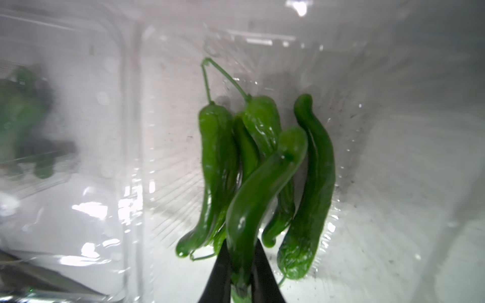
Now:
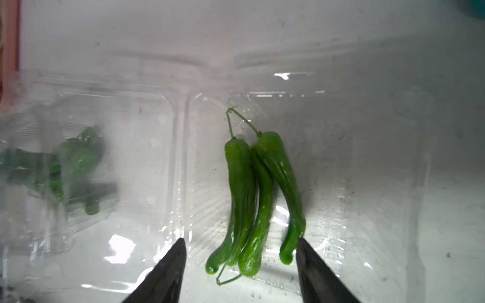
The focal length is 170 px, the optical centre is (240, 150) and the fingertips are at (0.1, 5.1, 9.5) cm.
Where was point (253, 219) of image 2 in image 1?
[233, 202]
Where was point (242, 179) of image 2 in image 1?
[219, 161]
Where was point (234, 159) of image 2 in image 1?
[209, 133]
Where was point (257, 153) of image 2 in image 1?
[244, 124]
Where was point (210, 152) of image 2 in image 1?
[176, 119]
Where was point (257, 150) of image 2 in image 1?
[243, 121]
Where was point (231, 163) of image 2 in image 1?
[205, 139]
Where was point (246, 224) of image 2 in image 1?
[224, 207]
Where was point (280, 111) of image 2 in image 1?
[280, 69]
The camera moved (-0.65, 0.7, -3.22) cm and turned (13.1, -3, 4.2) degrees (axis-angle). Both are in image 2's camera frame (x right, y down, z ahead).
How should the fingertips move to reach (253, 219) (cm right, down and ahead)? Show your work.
In image 1: (233, 202)
Lens distortion: small
Corrected for the turn = (233, 202) rotated by (-13.1, 3, -4.2) degrees = (247, 249)
Disparity in y = 249 - 219 = 30 px
Pixels from centre = 249 - 150 = 99 px
Depth = (focal length * move down - pixels from centre * move ahead) / disparity = (170 * 0.7 - 99 * (-3.22)) / 30 = (119 - (-318.78)) / 30 = 437.78 / 30 = 14.6 cm
Right of the camera ~ 1.2 cm
Down from the camera ~ 5.5 cm
From the fingertips = (right, down, depth) - fingertips = (1.2, 5.5, 14.6) - (0.1, 5.1, 9.5) = (1.1, 0.4, 5.1) cm
Would the fingertips close on that exact spot? no
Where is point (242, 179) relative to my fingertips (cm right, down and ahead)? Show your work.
In image 1: (219, 161)
Lens distortion: small
Corrected for the turn = (219, 161) rotated by (-13.1, 3, -4.2) degrees = (230, 202)
Disparity in y = 202 - 179 = 23 px
Pixels from centre = 202 - 150 = 52 px
Depth = (focal length * move down - pixels from centre * move ahead) / disparity = (170 * 0.7 - 52 * (-3.22)) / 23 = (119 - (-167.44)) / 23 = 286.44 / 23 = 12.5 cm
Right of the camera = (x - centre x) * depth / focal length = (242 - 240) * 12.5 / 170 = 0.1 cm
Down from the camera = (y - centre y) * depth / focal length = (179 - 150) * 12.5 / 170 = 2.1 cm
From the fingertips = (right, down, depth) - fingertips = (0.1, 2.1, 12.5) - (0.1, 5.1, 9.5) = (0.0, -3.0, 3.0) cm
Would the fingertips close on that exact spot? no
